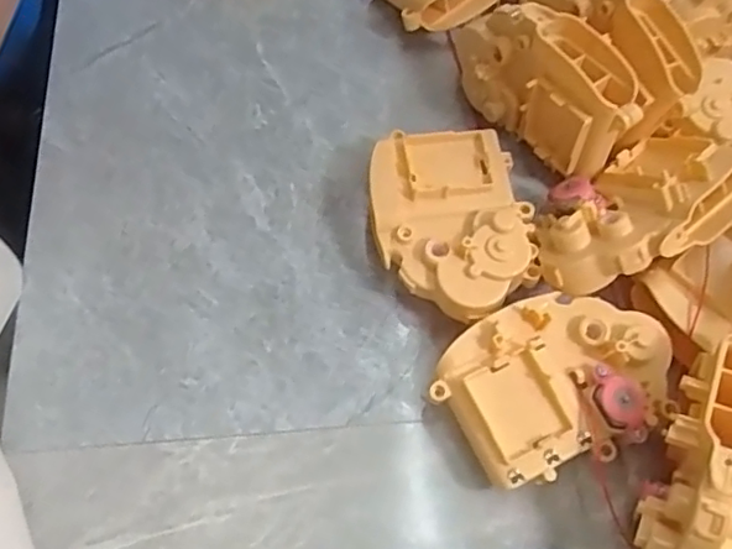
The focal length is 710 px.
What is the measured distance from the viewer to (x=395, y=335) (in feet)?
1.125

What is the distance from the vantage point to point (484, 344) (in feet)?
1.000

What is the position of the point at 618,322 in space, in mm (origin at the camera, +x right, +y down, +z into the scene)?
(111, 21, 313)

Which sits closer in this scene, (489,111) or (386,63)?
(489,111)

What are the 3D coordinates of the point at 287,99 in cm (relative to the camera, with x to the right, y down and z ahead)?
(-4.4, -9.8, 40.0)

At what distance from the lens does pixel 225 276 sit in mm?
354

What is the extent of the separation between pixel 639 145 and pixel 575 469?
16.4cm

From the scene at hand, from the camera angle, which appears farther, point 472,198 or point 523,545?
point 472,198

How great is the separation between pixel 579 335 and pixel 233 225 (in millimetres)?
178

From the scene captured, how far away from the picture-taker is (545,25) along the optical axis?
33.7cm

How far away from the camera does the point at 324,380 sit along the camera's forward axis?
334 millimetres

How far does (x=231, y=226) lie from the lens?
1.199 feet

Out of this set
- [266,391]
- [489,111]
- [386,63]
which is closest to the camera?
[266,391]

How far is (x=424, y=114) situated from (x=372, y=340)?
0.136 m

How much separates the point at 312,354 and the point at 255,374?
0.092 feet

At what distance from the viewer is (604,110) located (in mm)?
317

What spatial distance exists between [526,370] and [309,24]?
24.9 centimetres

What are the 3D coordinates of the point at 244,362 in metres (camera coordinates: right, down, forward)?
(-0.058, 0.042, 0.337)

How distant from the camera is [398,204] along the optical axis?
340 millimetres

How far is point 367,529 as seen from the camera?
30.6cm

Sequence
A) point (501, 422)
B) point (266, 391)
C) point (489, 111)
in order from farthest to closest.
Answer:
point (489, 111) > point (266, 391) > point (501, 422)

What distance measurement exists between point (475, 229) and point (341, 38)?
0.164 meters

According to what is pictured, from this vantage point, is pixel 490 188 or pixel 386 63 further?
pixel 386 63
